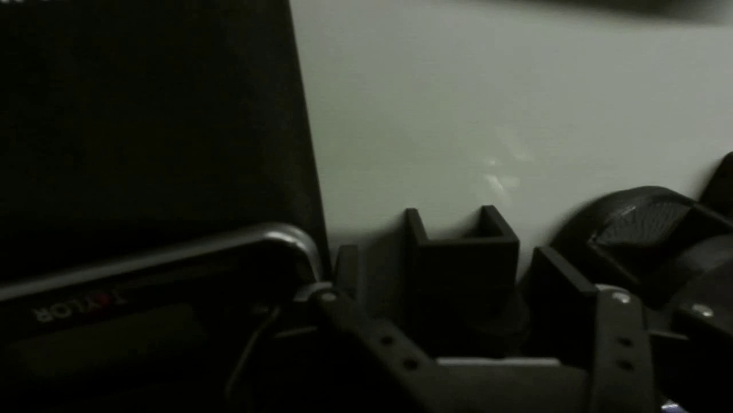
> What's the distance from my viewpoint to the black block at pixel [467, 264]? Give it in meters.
0.137
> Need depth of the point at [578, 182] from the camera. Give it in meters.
0.163
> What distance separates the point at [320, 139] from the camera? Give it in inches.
5.8
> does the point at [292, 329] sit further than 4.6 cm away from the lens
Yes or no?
Yes.
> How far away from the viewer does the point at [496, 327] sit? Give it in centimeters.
13.4
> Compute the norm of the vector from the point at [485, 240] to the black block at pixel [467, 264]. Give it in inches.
0.4
